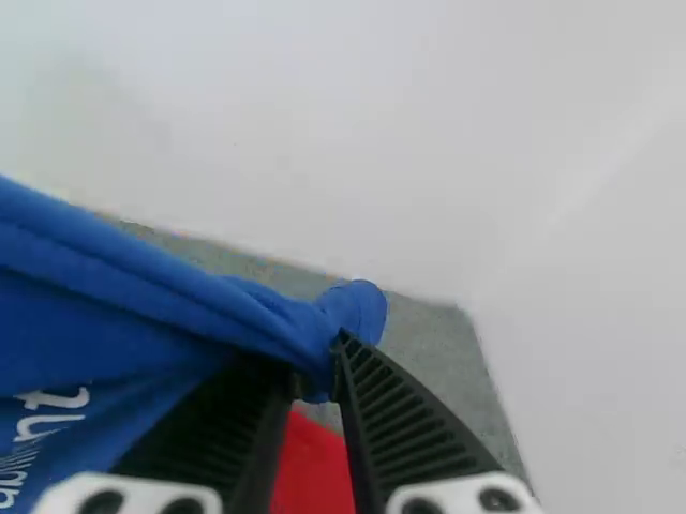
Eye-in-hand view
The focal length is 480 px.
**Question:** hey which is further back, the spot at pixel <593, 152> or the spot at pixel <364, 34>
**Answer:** The spot at pixel <593, 152>.

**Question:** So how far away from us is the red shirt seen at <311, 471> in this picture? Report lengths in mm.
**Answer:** Approx. 422 mm.

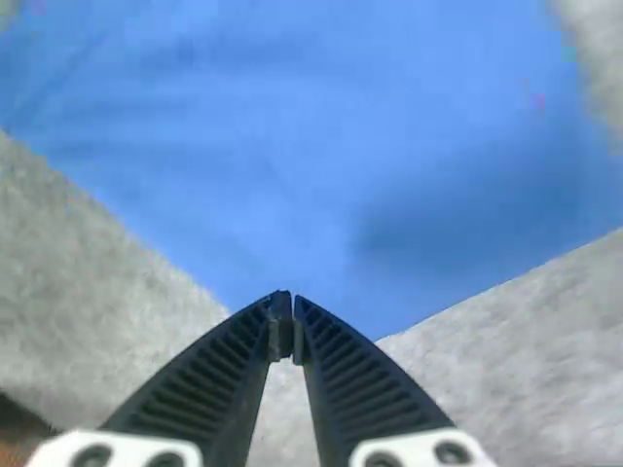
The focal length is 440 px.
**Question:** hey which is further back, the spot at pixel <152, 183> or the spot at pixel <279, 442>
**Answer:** The spot at pixel <279, 442>.

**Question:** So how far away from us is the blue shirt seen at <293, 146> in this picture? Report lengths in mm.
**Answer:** Approx. 163 mm.

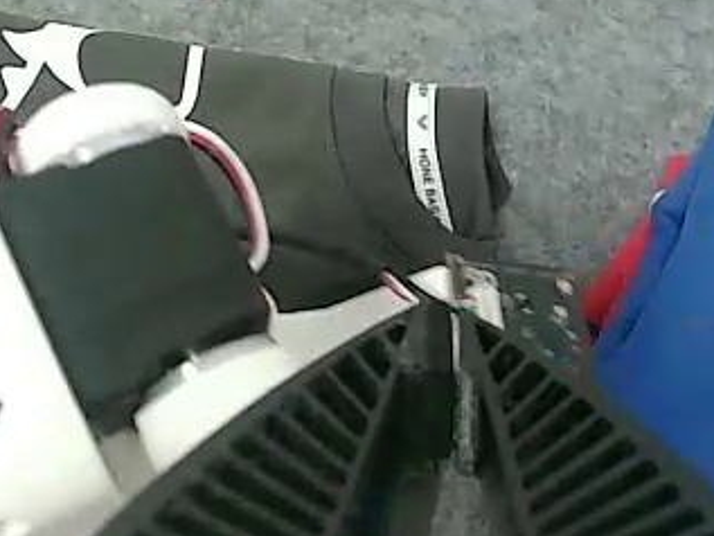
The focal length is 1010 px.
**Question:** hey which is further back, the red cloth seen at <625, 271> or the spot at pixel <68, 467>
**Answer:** The red cloth seen at <625, 271>.

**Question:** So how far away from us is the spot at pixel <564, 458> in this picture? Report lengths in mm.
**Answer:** Approx. 104 mm.

